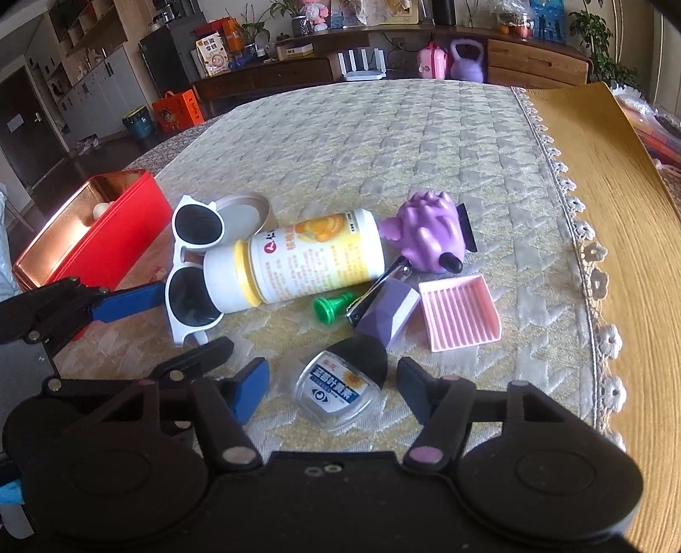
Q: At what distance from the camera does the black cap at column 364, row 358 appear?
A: Around 6 in
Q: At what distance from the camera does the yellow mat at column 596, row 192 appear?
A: Around 9 in
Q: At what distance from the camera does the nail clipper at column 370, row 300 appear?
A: Around 7 in
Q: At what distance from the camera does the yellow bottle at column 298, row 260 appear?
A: Around 7 in
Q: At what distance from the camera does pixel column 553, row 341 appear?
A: Around 6 in
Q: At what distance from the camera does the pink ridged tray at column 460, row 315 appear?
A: Around 7 in
